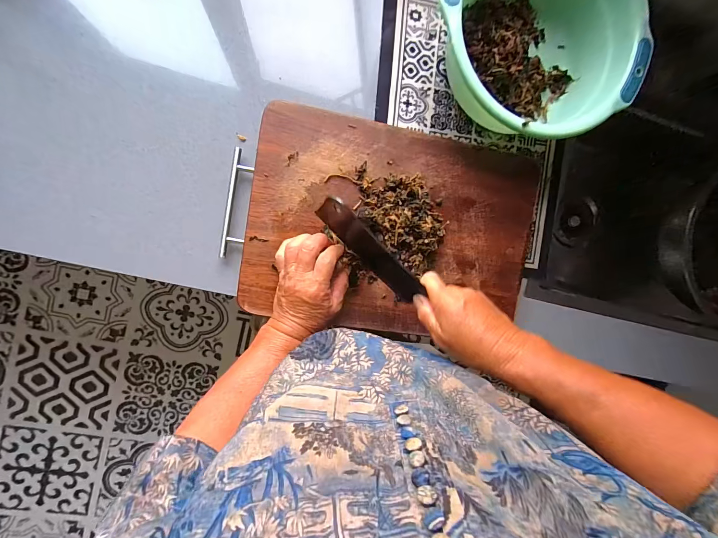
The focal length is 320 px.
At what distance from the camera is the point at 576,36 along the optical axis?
46.3 cm

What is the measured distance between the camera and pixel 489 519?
155 mm

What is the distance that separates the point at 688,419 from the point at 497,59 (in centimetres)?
45.3

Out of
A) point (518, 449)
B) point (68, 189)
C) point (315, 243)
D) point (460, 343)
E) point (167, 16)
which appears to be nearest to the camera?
point (518, 449)

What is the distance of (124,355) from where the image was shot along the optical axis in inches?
46.83

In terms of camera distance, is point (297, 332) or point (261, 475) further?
point (297, 332)

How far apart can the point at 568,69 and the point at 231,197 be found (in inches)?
20.87

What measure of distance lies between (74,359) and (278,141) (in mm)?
1311

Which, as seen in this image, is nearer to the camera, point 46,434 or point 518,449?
point 518,449

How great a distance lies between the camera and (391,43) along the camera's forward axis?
0.451 m

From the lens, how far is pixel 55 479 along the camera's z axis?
116.7cm

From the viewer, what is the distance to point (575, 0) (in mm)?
452

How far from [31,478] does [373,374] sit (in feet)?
5.285

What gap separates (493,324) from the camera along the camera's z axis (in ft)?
1.025

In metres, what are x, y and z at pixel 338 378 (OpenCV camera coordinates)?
(-0.017, 0.092, 0.268)

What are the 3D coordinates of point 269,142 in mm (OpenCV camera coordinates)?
(-114, -161, 406)

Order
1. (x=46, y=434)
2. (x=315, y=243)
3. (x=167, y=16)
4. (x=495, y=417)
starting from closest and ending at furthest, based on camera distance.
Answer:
1. (x=495, y=417)
2. (x=315, y=243)
3. (x=167, y=16)
4. (x=46, y=434)

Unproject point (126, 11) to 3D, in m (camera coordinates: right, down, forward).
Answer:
(-0.548, -0.607, 0.750)

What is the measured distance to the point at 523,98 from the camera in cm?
47.0

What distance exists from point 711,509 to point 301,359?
1.040 feet

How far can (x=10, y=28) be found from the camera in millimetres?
498

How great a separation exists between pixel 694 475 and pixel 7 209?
2.393ft

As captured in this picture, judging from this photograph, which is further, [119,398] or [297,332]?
[119,398]
